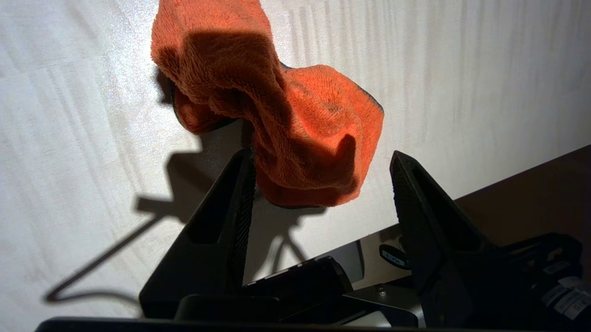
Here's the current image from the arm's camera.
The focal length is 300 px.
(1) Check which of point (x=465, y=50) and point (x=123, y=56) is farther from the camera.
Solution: point (x=465, y=50)
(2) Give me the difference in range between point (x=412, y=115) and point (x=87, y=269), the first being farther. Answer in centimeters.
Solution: 4.9 cm
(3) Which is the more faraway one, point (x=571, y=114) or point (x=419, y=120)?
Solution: point (x=571, y=114)
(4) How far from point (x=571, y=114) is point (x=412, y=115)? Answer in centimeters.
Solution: 18.7 cm
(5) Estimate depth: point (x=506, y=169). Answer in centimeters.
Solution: 30.8 cm
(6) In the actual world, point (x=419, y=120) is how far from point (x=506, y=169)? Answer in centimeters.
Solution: 12.1 cm
